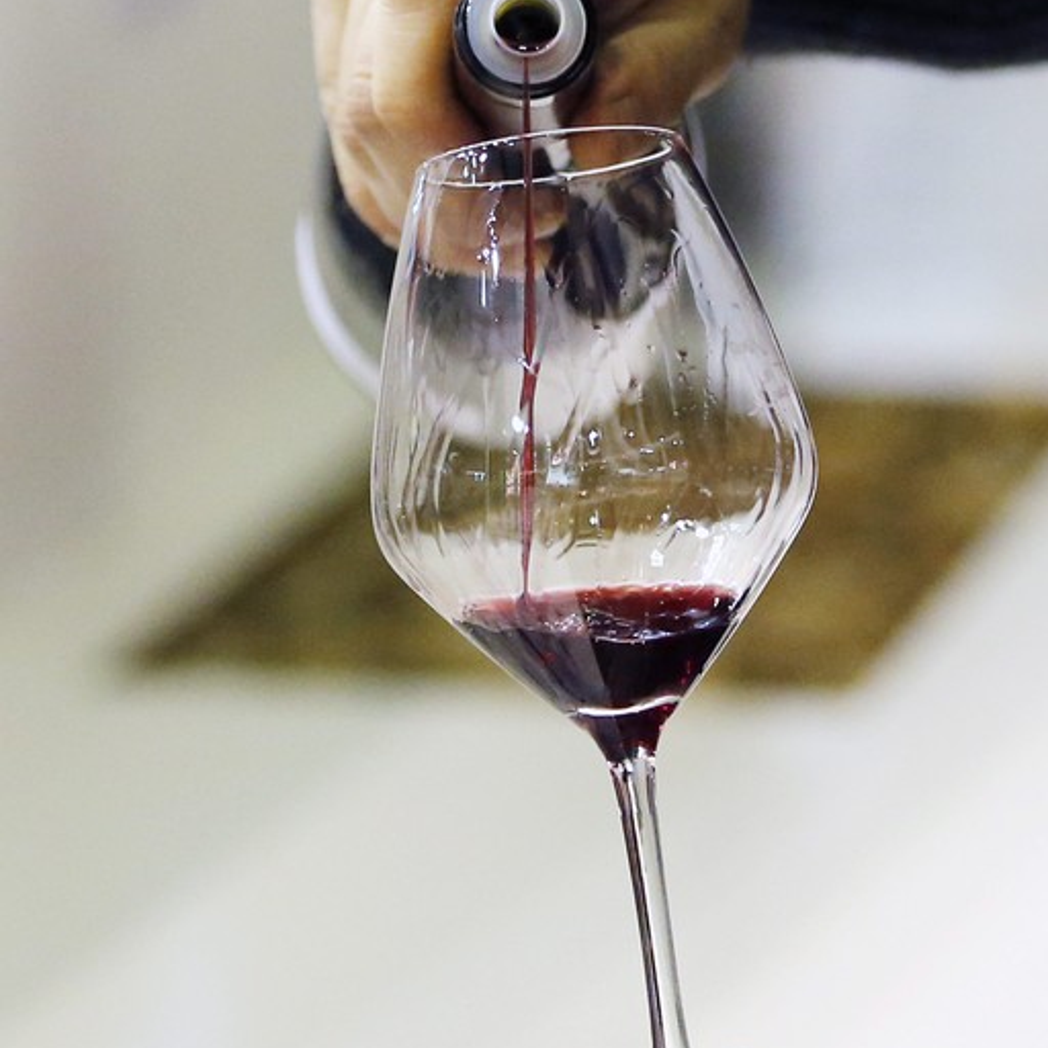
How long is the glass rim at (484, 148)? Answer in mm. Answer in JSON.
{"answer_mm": 60}

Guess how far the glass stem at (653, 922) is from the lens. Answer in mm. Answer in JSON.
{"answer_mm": 726}

